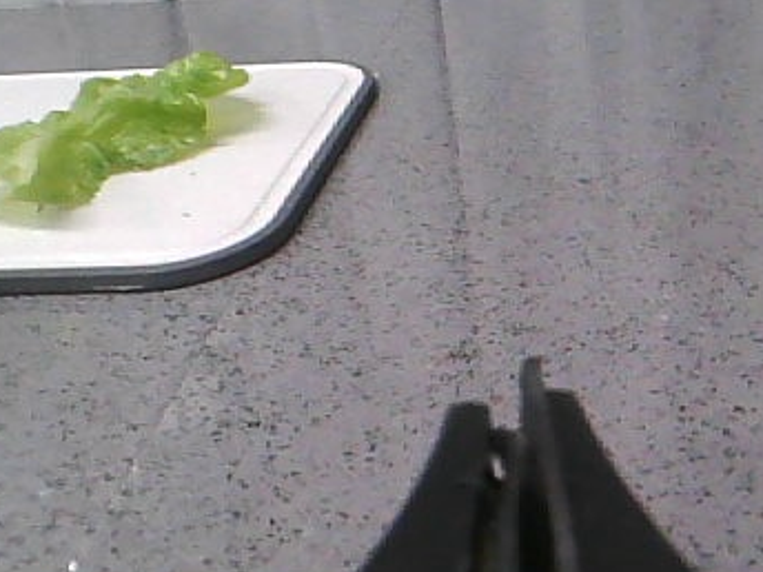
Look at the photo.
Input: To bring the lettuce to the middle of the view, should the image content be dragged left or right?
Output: right
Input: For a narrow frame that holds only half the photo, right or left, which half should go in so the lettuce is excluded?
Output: right
